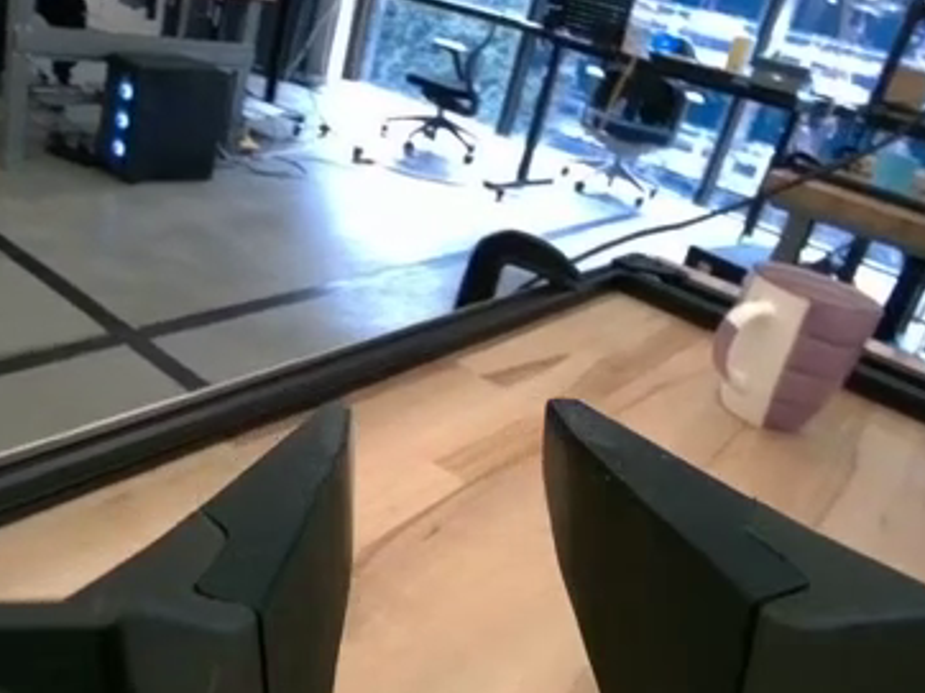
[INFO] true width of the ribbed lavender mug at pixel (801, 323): 0.09 m
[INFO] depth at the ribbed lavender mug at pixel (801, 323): 0.54 m
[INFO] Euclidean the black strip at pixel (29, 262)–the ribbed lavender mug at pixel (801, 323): 2.29 m
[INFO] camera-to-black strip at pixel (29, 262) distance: 2.44 m
